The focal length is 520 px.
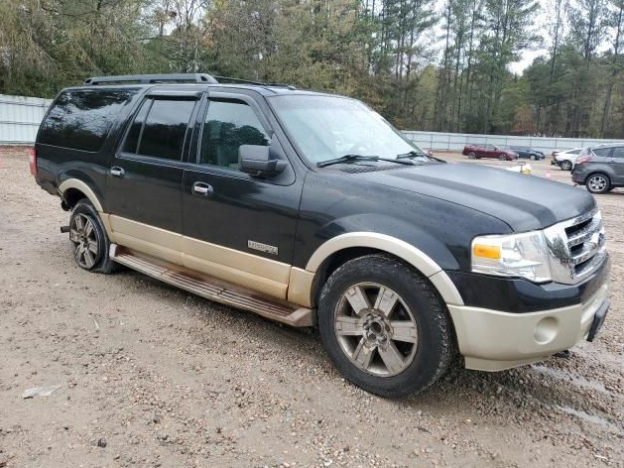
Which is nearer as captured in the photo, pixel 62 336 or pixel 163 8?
pixel 62 336

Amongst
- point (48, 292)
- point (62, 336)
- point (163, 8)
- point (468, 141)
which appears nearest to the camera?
point (62, 336)

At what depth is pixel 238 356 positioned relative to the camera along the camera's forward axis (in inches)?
145

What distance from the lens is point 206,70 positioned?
3107cm

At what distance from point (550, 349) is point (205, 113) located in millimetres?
2978

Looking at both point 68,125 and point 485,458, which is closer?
point 485,458

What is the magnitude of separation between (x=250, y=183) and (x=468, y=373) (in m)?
2.03

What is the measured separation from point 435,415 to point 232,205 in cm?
199

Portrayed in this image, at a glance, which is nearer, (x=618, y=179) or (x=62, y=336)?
(x=62, y=336)

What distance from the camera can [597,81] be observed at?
6012cm

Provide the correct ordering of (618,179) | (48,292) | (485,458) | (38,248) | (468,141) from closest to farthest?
(485,458), (48,292), (38,248), (618,179), (468,141)

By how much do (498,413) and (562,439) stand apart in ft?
1.21

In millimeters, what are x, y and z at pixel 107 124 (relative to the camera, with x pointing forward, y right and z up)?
(4961, -1961, 1052)

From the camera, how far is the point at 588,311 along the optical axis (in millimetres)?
3006

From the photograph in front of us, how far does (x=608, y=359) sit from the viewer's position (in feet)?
12.9

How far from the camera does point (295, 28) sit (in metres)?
33.7

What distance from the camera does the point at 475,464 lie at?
265 cm

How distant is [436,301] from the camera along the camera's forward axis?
2.92m

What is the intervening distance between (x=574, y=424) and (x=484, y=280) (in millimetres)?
1113

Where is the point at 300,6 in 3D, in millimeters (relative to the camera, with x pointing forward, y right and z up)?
(34283, -790, 15099)

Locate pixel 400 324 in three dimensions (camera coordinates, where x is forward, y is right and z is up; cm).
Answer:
(306, 52, -54)

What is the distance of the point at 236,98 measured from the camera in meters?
3.97

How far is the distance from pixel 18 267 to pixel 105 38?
21.1 m
